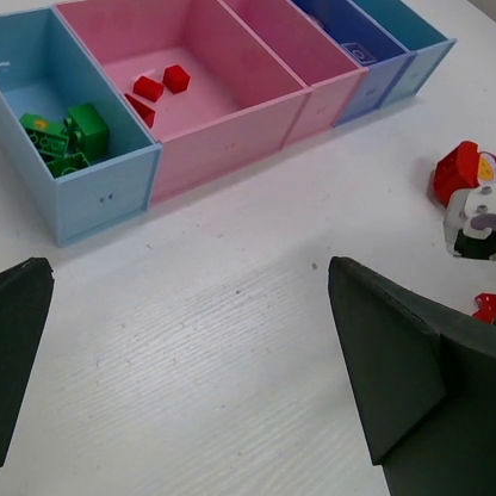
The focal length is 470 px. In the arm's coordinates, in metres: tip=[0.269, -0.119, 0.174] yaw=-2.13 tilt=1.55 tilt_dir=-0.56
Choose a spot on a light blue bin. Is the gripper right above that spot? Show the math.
Light blue bin: pixel (28, 67)
Where the gripper would land: (136, 411)
Offset right in the picture ≈ -0.118 m
Offset up in the picture ≈ 0.261 m
Picture right, in the arm's axes = (cos(yaw), sin(yaw)) = (cos(-2.13), sin(-2.13)) = (-0.531, -0.848)
Picture up, in the arm's axes = (-sin(yaw), cos(yaw)) = (0.848, -0.531)
Move = offset right × picture right + offset up × picture up = -0.118 × (-0.531, -0.848) + 0.261 × (0.848, -0.531) = (0.284, -0.039) m
New position = tip + move = (0.269, -0.119) + (0.284, -0.039) = (0.553, -0.158) m
Distance to move = √(0.284² + (-0.039)²) = 0.287 m
Lined up (within 0.02 m)? 0.287 ≥ 0.02, so no
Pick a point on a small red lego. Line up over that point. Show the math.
Small red lego: pixel (147, 87)
Where the gripper would land: (136, 411)
Offset right in the picture ≈ -0.017 m (measured in the arm's xy plane; from this camera angle, the point appears right of the landing spot)
Offset up in the picture ≈ 0.274 m
Picture right, in the arm's axes = (cos(yaw), sin(yaw)) = (cos(-2.13), sin(-2.13)) = (-0.531, -0.848)
Picture up, in the arm's axes = (-sin(yaw), cos(yaw)) = (0.848, -0.531)
Move = offset right × picture right + offset up × picture up = -0.017 × (-0.531, -0.848) + 0.274 × (0.848, -0.531) = (0.241, -0.131) m
New position = tip + move = (0.269, -0.119) + (0.241, -0.131) = (0.510, -0.250) m
Distance to move = √(0.241² + (-0.131)²) = 0.274 m
Already lined up (within 0.02 m)? 0.274 ≥ 0.02, so no
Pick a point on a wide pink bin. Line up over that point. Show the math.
Wide pink bin: pixel (234, 117)
Where the gripper would land: (136, 411)
Offset right in the picture ≈ 0.047 m
Offset up in the picture ≈ 0.185 m
Picture right, in the arm's axes = (cos(yaw), sin(yaw)) = (cos(-2.13), sin(-2.13)) = (-0.531, -0.848)
Picture up, in the arm's axes = (-sin(yaw), cos(yaw)) = (0.848, -0.531)
Move = offset right × picture right + offset up × picture up = 0.047 × (-0.531, -0.848) + 0.185 × (0.848, -0.531) = (0.132, -0.138) m
New position = tip + move = (0.269, -0.119) + (0.132, -0.138) = (0.401, -0.257) m
Distance to move = √(0.132² + (-0.138)²) = 0.191 m
Already lined up (within 0.02 m)? 0.191 ≥ 0.02, so no
